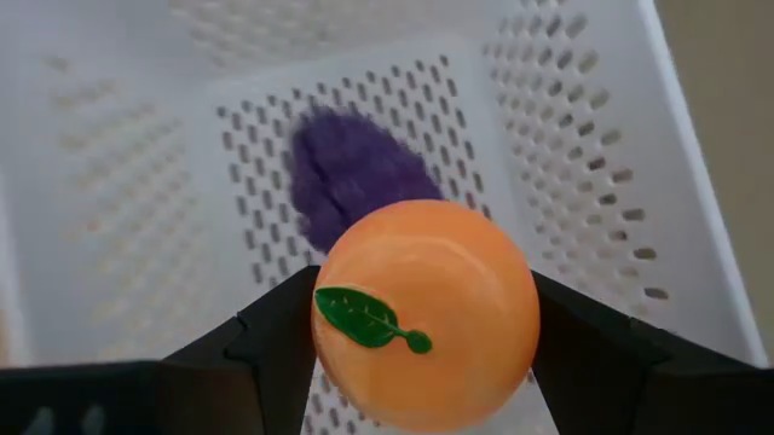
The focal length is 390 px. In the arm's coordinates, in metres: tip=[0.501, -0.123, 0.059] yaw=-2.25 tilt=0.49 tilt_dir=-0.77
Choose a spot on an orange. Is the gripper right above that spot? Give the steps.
Orange: at (423, 255)
Going straight down, the gripper lands at: (426, 289)
Gap right in the picture ≈ -0.005 m
Gap up in the picture ≈ 0.008 m
Picture right, in the arm's axes = (cos(yaw), sin(yaw)) = (cos(-2.25), sin(-2.25)) = (-0.628, -0.778)
Picture up, in the arm's axes = (-sin(yaw), cos(yaw)) = (0.778, -0.628)
Move = gap right · picture right + gap up · picture up = -0.005 · (-0.628, -0.778) + 0.008 · (0.778, -0.628) = (0.009, -0.001) m
Target = tip + move = (0.501, -0.123) + (0.009, -0.001) = (0.510, -0.124) m
Length of the move = √(0.009² + (-0.001)²) = 0.009 m
Lined up (within 0.02 m)? 0.009 < 0.02, so yes
